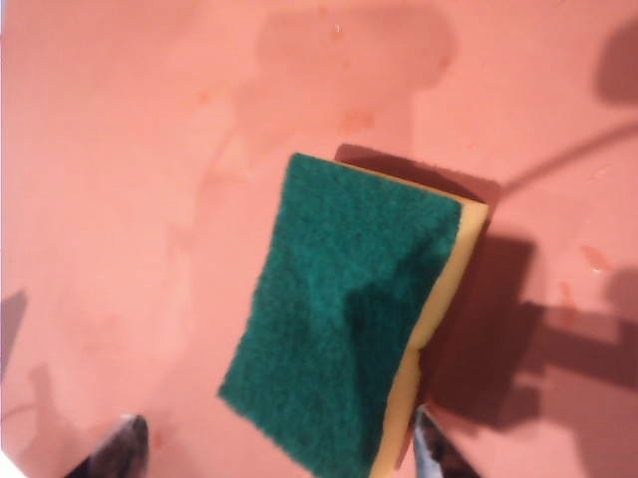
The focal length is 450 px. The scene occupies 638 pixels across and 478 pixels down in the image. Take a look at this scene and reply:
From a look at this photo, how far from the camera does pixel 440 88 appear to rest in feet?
0.560

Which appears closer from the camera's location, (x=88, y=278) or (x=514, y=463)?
(x=514, y=463)

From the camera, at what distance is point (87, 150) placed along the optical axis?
29.9 cm

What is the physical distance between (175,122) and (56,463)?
0.776ft

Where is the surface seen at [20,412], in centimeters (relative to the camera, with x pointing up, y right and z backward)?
(-12.7, -22.0, -32.7)

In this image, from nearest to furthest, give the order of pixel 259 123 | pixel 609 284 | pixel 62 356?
pixel 609 284 < pixel 259 123 < pixel 62 356

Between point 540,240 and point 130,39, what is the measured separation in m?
0.262

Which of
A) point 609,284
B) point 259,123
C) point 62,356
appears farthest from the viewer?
point 62,356

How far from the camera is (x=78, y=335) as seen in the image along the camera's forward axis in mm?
292

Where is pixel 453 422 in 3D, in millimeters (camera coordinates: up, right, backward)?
(-65, 45, -161)

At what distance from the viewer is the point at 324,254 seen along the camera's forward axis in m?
0.162

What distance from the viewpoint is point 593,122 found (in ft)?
0.469

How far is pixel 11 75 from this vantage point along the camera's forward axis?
370 millimetres

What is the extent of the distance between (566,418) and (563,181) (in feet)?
0.244

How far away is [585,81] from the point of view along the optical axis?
0.145 m

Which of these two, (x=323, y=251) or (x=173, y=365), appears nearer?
(x=323, y=251)

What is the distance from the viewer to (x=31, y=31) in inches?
13.99

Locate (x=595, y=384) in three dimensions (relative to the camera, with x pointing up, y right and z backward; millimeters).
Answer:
(-45, 82, -138)

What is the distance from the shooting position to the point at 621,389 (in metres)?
0.134

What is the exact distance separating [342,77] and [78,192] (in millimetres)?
206

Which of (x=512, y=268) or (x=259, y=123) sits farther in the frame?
(x=259, y=123)

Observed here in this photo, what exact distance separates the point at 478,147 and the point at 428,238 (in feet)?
0.145

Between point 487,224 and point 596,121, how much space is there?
4.5 cm
